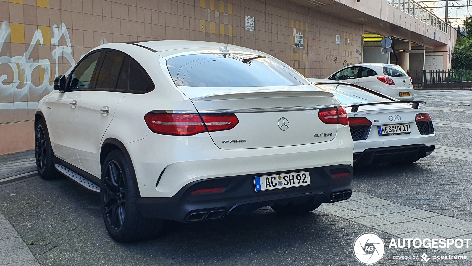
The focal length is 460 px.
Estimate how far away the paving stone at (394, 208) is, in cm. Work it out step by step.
Endpoints: (377, 207), (414, 209)
Actual span ≈ 37.5 cm
Apparent span = √((414 - 377)² + (209 - 207)²) = 37 px
Depth = focal length · actual span / apparent span = 460 · 37.5 / 37 = 466.2 cm
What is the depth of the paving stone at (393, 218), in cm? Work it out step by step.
Endpoints: (376, 216), (415, 219)
Actual span ≈ 37.2 cm
Apparent span = √((415 - 376)² + (219 - 216)²) = 39 px
Depth = focal length · actual span / apparent span = 460 · 37.2 / 39 = 438.8 cm
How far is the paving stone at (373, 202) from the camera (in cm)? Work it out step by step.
Endpoints: (359, 202), (392, 202)
Actual span ≈ 34.7 cm
Apparent span = 392 - 359 = 33 px
Depth = focal length · actual span / apparent span = 460 · 34.7 / 33 = 483.7 cm
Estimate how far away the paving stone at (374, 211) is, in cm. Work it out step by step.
Endpoints: (357, 211), (389, 211)
Actual span ≈ 31.9 cm
Apparent span = 389 - 357 = 32 px
Depth = focal length · actual span / apparent span = 460 · 31.9 / 32 = 458.6 cm
